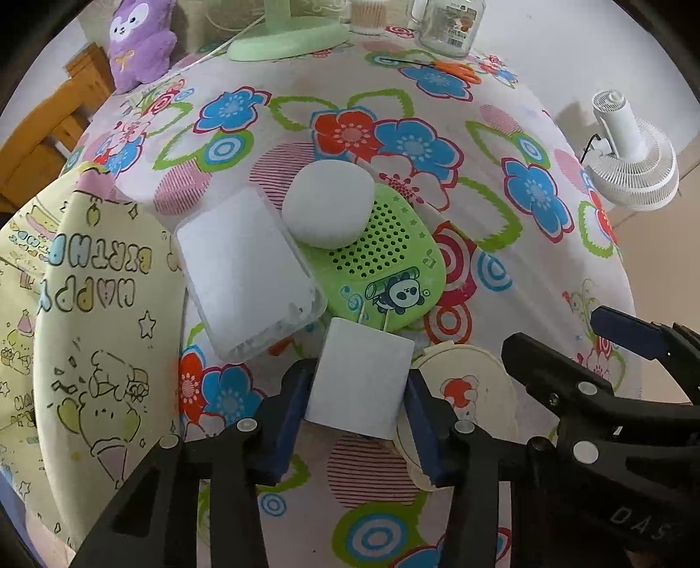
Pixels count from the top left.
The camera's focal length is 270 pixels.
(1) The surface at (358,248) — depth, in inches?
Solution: 5.7 in from the camera.
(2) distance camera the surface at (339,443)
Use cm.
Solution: The depth is 12.8 cm.
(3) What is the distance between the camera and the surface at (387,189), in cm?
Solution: 15.7 cm, roughly.
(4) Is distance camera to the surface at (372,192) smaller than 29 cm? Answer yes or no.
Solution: Yes.
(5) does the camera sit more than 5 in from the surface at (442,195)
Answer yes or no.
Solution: Yes.
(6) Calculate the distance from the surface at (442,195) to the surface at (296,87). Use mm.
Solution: Estimated: 183 mm.
